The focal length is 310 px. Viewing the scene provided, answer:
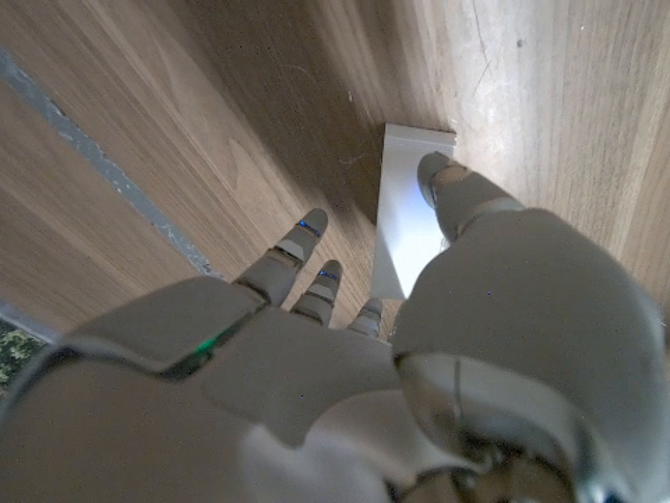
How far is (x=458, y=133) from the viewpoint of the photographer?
0.193 meters

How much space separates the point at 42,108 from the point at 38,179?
2.68 inches

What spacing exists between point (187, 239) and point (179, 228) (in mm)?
12

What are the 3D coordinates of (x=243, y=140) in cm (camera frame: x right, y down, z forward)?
(-5.9, -6.8, 22.2)

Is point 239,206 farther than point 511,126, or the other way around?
point 239,206

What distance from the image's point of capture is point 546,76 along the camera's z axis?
16.3cm

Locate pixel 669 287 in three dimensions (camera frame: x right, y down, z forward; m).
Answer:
(0.308, 0.030, 0.247)

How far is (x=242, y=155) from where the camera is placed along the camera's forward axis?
230mm

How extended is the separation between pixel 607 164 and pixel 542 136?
5.2 cm

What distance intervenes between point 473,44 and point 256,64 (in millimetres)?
121

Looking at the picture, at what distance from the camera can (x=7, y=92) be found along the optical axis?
8.99 inches

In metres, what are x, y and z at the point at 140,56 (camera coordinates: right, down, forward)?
(-0.108, -0.102, 0.198)

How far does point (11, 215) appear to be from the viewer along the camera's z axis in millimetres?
308

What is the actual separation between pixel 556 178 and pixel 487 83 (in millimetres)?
83

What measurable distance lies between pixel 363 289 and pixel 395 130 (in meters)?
0.157

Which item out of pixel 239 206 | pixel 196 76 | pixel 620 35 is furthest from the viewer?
pixel 239 206

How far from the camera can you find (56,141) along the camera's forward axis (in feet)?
0.813

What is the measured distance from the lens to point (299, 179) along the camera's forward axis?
0.236 m

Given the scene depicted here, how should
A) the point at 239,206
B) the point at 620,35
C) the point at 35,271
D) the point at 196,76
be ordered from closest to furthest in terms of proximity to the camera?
the point at 620,35 → the point at 196,76 → the point at 239,206 → the point at 35,271

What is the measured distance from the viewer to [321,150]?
217 mm

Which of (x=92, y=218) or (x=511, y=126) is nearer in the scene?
(x=511, y=126)

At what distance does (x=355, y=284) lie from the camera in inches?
12.05
